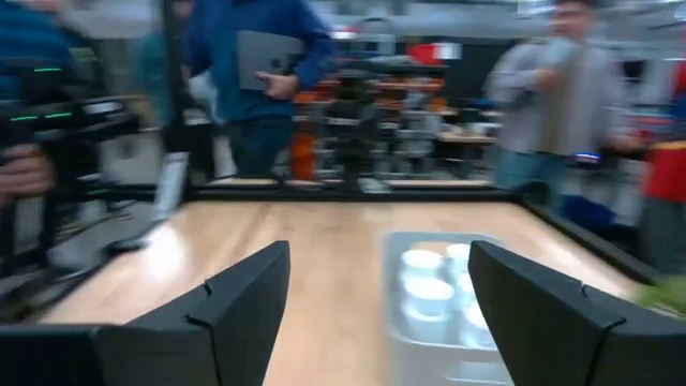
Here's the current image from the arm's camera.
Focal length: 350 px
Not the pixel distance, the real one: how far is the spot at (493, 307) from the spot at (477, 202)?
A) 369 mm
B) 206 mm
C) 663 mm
C
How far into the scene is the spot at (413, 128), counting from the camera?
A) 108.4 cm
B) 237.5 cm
B
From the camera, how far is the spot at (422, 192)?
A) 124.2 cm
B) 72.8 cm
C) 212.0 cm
B
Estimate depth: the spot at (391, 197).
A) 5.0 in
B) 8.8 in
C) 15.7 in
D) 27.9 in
D
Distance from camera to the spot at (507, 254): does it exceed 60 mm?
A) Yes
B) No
A
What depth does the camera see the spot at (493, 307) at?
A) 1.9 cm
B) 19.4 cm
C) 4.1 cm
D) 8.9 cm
D
